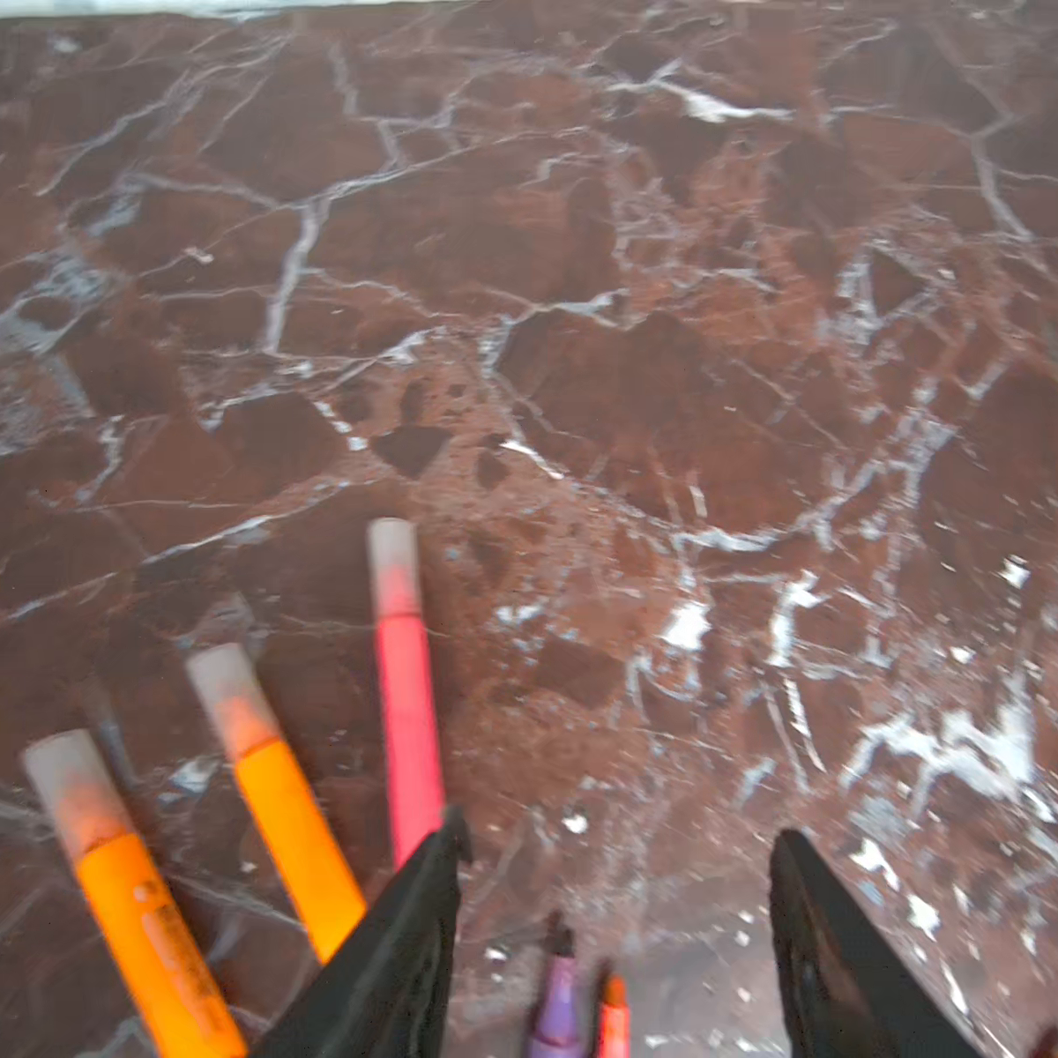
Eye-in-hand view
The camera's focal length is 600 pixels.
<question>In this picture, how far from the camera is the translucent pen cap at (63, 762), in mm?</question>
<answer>175 millimetres</answer>
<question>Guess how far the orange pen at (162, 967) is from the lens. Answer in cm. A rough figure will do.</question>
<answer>16 centimetres</answer>
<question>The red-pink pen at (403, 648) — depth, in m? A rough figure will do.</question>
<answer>0.20 metres</answer>
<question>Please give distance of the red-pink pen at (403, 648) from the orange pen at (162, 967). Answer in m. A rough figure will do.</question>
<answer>0.10 metres</answer>
